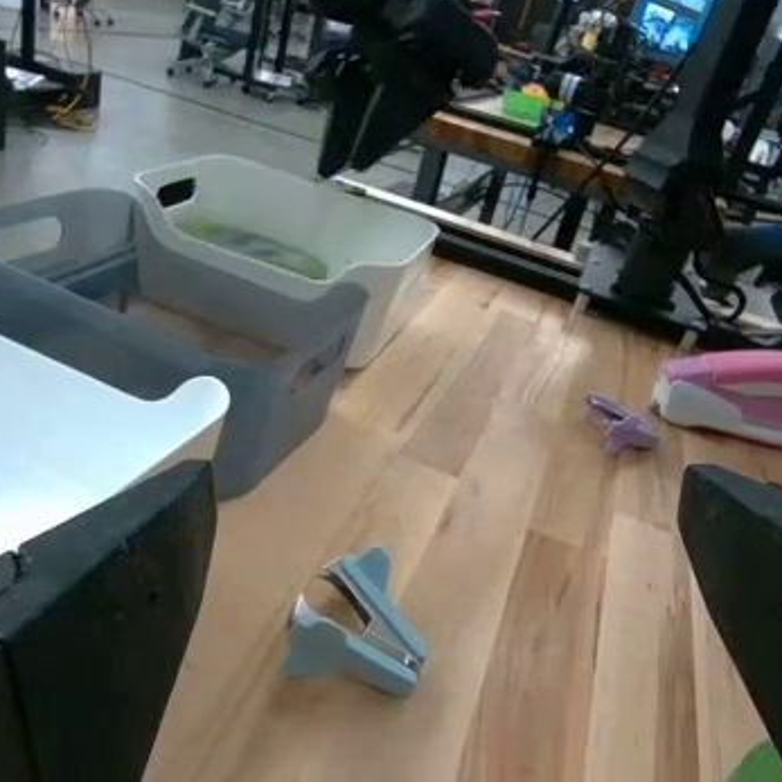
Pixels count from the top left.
- To shift a digital zoom from framing the pale blue stapler remover near (377, 654) to framing the small lilac stapler remover near (623, 424), which horizontal direction must the view pan in the image, left or right?
- right
- If both were identical tools, which would look larger to this wrist camera, the small lilac stapler remover near (623, 424) or the pale blue stapler remover near (377, 654)?
- the pale blue stapler remover
- From the camera's view, the space between the pale blue stapler remover near (377, 654) and the small lilac stapler remover near (623, 424) lies on which side of the pale blue stapler remover near (377, 654), left or right?
- right
